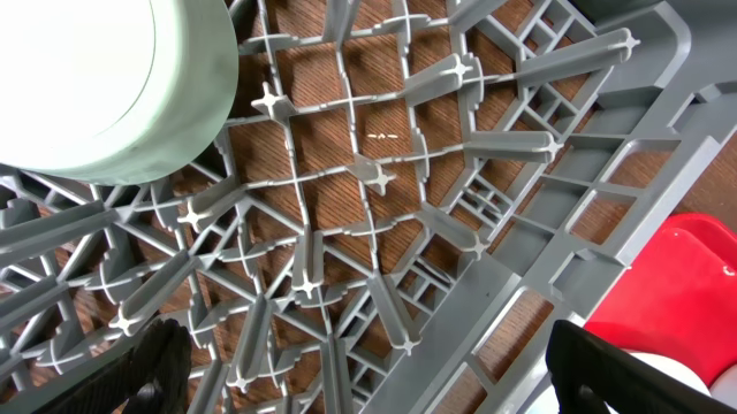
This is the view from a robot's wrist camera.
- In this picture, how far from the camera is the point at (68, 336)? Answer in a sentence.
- The scene depth at the point at (68, 336) is 21.4 centimeters.
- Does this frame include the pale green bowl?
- yes
